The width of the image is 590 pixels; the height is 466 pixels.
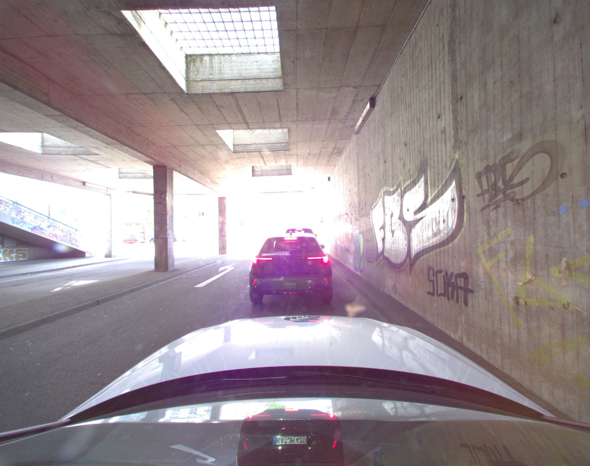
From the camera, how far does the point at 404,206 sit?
420cm

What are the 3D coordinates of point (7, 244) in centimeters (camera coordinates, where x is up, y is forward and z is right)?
(-72, 1278, -1690)

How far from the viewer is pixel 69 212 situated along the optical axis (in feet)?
53.3

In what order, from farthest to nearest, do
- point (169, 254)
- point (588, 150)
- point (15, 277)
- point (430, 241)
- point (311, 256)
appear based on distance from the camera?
1. point (15, 277)
2. point (169, 254)
3. point (311, 256)
4. point (430, 241)
5. point (588, 150)

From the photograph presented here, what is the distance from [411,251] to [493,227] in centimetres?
171

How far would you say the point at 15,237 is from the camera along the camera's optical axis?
12884 mm

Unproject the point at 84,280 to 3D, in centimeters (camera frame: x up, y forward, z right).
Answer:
(-168, 763, -743)

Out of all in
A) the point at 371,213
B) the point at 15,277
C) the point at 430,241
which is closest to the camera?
the point at 430,241

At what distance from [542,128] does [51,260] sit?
71.1ft

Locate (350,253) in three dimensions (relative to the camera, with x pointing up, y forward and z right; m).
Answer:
(-0.86, 8.66, 2.00)

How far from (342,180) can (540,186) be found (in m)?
8.36

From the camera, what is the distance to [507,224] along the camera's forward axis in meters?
2.16

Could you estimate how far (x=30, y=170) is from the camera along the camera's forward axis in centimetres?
1099

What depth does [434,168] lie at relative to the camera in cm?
327

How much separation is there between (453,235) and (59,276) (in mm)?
13039

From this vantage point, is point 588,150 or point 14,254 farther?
point 14,254

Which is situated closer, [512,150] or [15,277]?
[512,150]

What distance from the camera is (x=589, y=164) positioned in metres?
1.55

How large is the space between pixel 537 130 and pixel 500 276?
1.35 metres

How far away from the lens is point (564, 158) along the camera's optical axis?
1694 mm

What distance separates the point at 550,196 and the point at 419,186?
1977 millimetres

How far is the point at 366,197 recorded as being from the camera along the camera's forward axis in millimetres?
6587

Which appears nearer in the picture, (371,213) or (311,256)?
(311,256)
